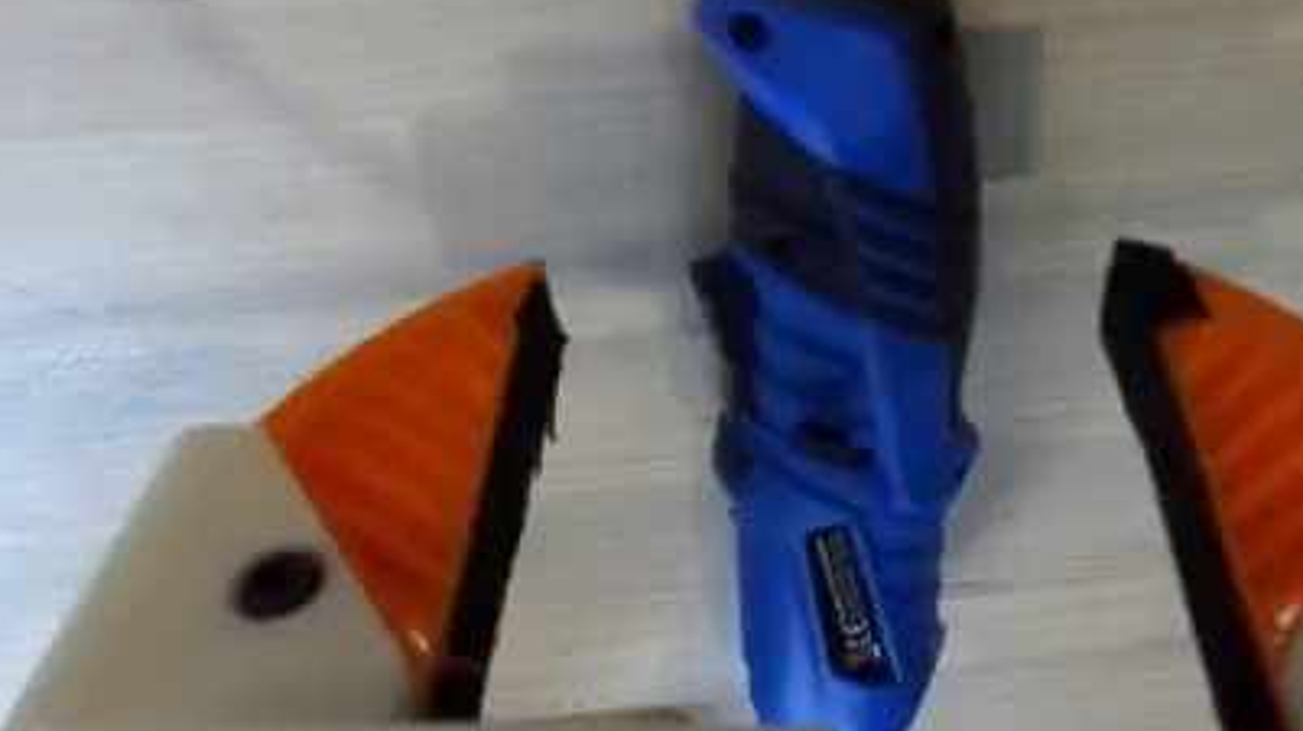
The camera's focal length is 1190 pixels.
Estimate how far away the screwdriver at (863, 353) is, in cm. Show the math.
True size ≈ 4.8 cm
Opposite edges: (718, 352), (965, 355)
Size in the image = √((965 − 718)² + (355 − 352)²) = 247 px
Distance = focal length × true size ÷ size in the image = 1190 × 4.8 ÷ 247 = 23.1 cm
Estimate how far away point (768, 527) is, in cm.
24.0
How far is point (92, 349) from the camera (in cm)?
24.6
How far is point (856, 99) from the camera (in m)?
0.20
